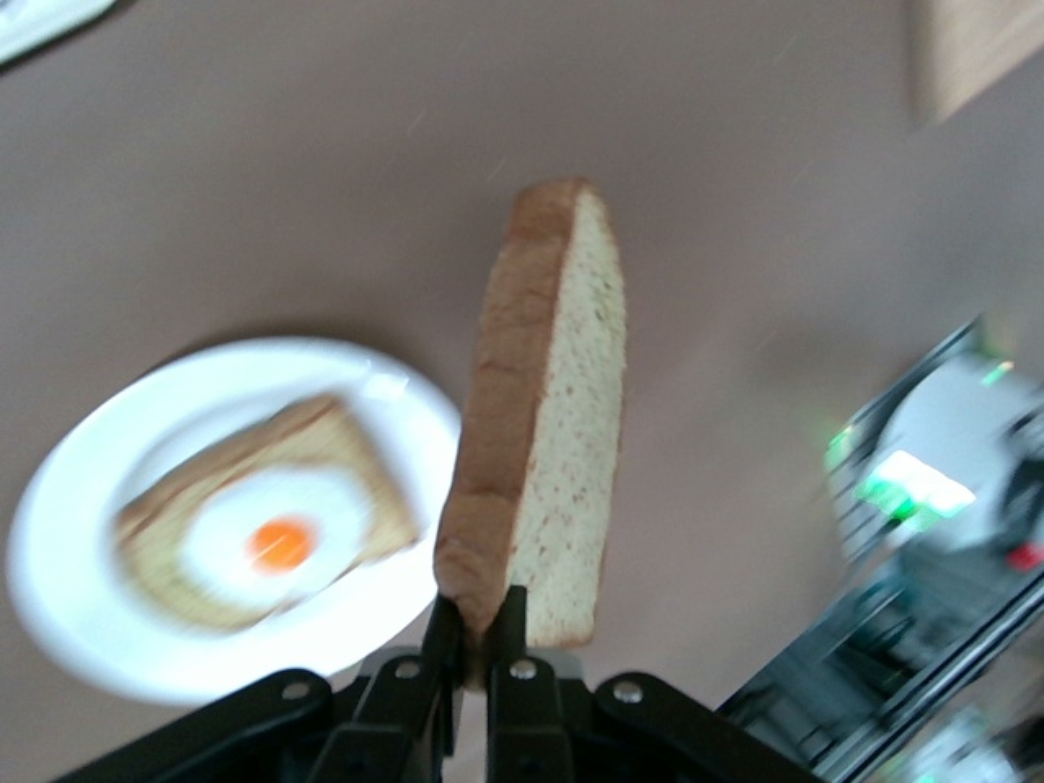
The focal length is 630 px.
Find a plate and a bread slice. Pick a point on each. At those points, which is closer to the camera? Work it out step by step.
Plate: pixel (88, 619), depth: about 33.3 cm
Bread slice: pixel (524, 521), depth: about 15.1 cm
Comparison: 15.1 < 33.3
Answer: bread slice
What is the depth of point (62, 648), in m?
0.347
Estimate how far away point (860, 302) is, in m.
0.523
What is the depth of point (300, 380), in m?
0.326
